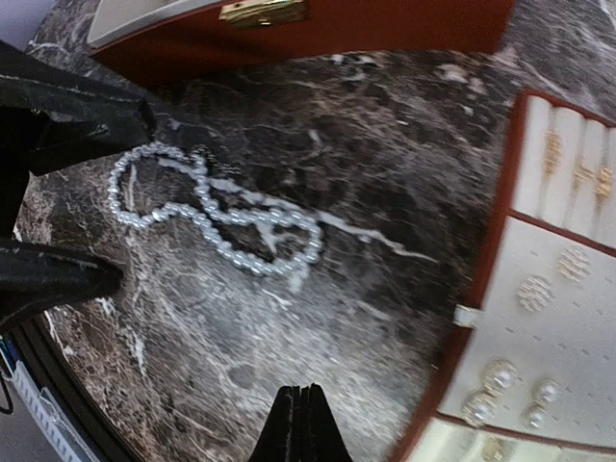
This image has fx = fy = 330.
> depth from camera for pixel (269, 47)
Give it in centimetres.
Looks like 16.2 cm.
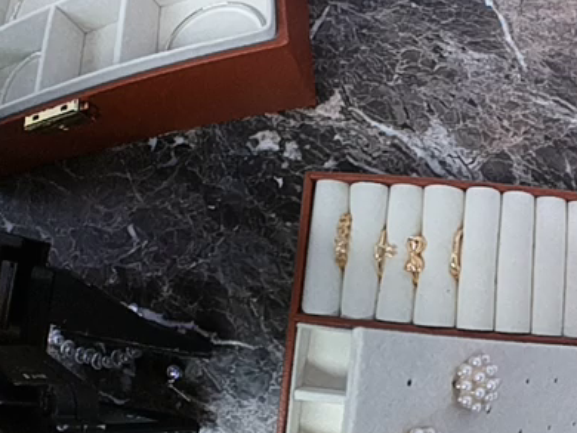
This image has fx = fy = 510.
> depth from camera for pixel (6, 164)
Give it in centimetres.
Looks like 27.2 cm.
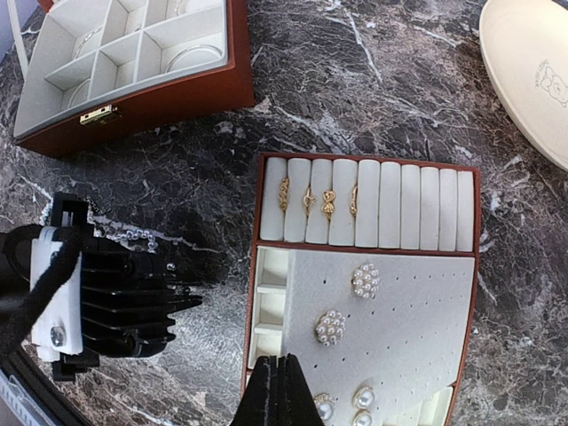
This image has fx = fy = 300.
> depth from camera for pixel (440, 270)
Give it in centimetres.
Looks like 14.7 cm.
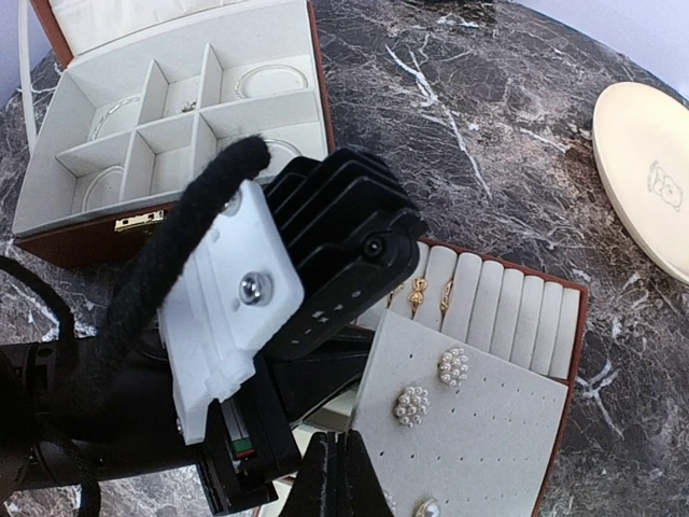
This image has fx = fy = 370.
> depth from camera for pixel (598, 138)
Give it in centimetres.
Looks like 22.1 cm.
